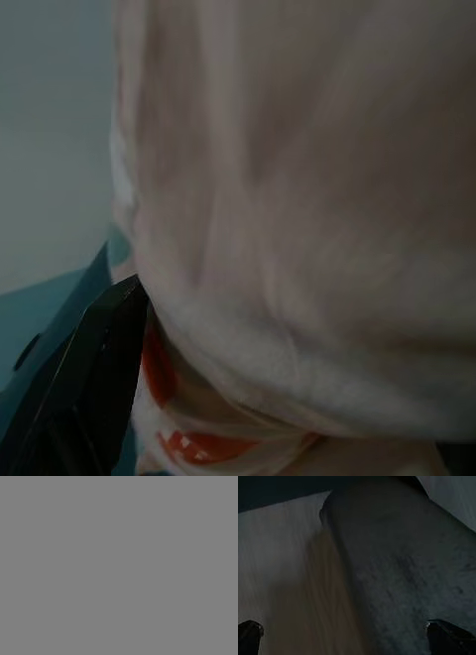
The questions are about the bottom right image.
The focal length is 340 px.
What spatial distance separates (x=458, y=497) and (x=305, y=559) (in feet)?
0.81

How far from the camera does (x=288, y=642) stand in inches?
19.82

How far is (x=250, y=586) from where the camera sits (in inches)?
20.35

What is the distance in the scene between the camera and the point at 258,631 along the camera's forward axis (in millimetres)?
105

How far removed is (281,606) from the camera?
511 mm

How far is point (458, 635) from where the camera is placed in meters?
0.10

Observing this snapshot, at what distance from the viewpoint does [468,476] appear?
0.54 meters

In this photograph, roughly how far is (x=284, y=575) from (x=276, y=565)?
0.81 inches

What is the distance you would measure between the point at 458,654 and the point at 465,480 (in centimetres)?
49.2

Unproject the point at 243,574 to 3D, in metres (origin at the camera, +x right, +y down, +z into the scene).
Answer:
(-0.178, 0.014, 0.520)

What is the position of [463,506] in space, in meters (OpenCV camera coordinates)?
(0.156, -0.086, 0.533)

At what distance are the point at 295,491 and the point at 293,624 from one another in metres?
0.21

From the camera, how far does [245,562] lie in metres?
0.52

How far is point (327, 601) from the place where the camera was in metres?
0.51

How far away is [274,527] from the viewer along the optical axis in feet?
1.73

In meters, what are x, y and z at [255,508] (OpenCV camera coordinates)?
(-0.170, -0.095, 0.564)
